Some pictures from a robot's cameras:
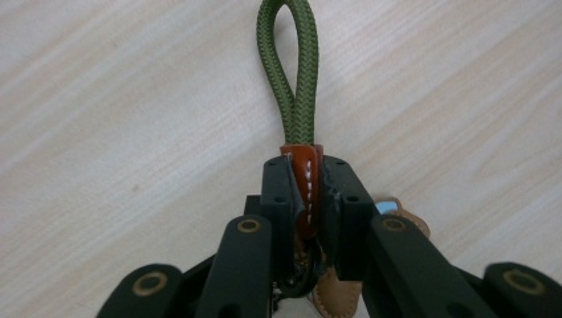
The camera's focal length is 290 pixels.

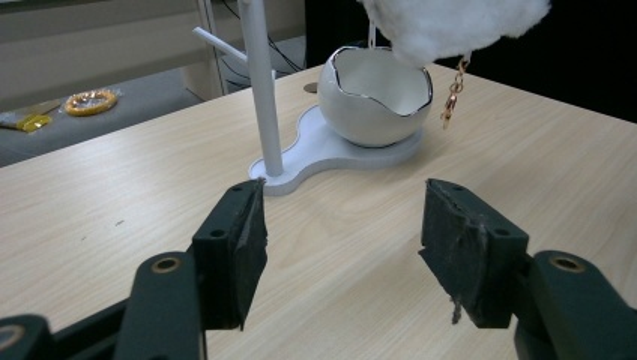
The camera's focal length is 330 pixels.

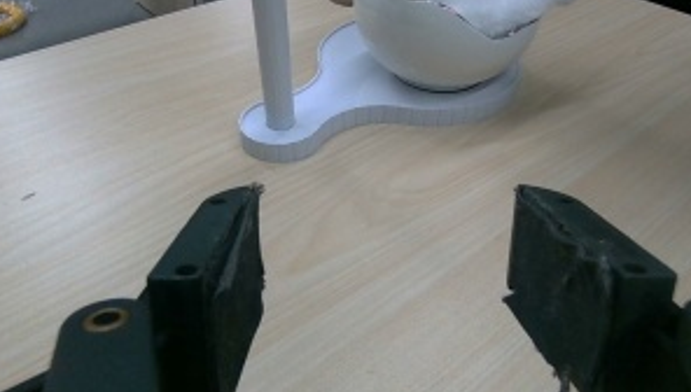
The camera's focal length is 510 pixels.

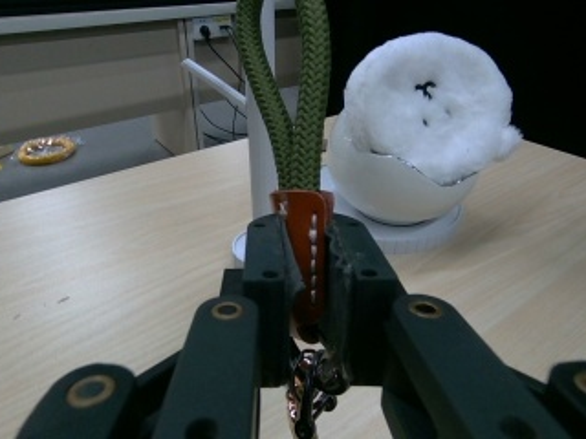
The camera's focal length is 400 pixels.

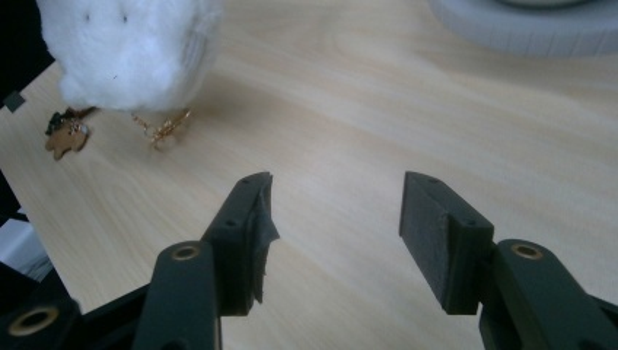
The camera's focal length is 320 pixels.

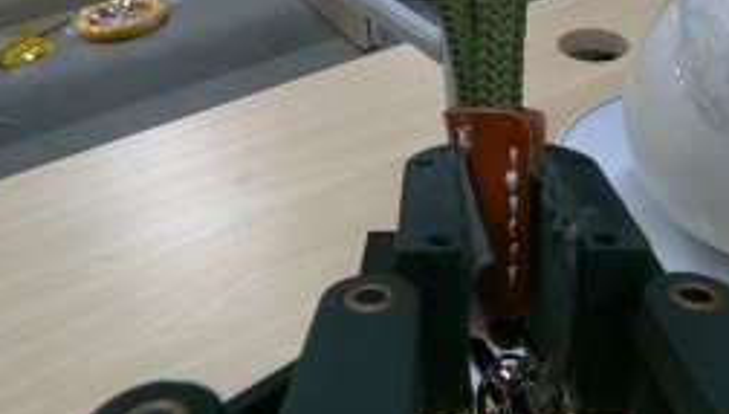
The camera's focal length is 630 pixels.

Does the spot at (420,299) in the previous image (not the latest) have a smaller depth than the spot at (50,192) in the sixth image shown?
yes

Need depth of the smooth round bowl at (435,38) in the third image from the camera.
326 mm

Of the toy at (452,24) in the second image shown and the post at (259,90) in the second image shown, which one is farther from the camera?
the post

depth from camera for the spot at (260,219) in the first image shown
73 mm

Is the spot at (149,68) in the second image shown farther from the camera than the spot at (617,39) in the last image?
yes

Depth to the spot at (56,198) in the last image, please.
367 mm

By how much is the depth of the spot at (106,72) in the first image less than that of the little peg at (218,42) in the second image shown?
148 mm

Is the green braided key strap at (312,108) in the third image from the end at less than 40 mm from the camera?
no

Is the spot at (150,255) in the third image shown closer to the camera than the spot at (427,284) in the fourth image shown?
yes

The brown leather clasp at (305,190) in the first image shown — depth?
95 mm

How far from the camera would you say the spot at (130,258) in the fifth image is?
205 mm

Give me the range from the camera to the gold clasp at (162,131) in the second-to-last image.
256 mm

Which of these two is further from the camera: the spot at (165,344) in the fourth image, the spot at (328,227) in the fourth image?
the spot at (165,344) in the fourth image

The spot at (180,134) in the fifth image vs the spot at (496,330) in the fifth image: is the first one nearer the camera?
no

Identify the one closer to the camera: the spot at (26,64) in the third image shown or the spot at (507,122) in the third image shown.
the spot at (507,122) in the third image shown

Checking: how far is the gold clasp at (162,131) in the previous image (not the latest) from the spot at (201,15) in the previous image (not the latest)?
116 mm

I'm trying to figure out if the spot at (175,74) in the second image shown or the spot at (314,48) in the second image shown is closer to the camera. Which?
the spot at (314,48) in the second image shown

